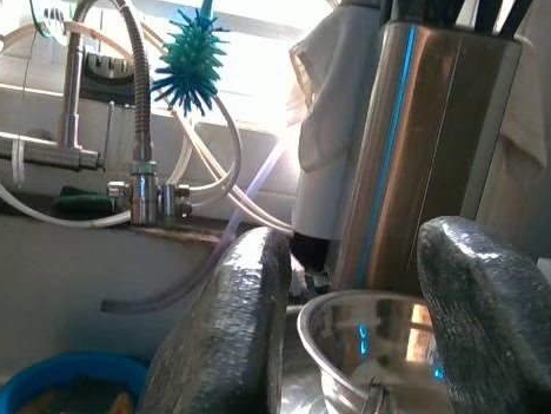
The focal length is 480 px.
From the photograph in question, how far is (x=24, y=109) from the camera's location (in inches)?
21.65

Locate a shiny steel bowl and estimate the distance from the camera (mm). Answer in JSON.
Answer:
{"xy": [402, 381], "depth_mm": 256}

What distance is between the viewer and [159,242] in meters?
0.533

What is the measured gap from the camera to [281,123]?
578 mm

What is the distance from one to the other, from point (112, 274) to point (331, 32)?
1.161 feet

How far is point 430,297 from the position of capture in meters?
0.091

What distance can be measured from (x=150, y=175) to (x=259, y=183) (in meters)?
0.186

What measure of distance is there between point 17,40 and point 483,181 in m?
0.487

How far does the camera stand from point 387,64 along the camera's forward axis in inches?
14.15

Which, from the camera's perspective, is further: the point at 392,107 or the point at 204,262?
the point at 204,262

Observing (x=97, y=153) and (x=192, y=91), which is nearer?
(x=192, y=91)

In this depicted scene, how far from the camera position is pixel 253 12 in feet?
1.952

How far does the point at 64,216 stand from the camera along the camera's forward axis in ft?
1.662

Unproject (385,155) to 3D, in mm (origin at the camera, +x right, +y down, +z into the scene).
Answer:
(85, -40, 362)

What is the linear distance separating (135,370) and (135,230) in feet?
0.524

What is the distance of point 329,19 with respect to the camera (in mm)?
449

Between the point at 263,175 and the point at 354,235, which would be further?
the point at 263,175

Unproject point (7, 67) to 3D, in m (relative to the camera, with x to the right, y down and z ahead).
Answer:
(-0.315, -0.163, 0.547)
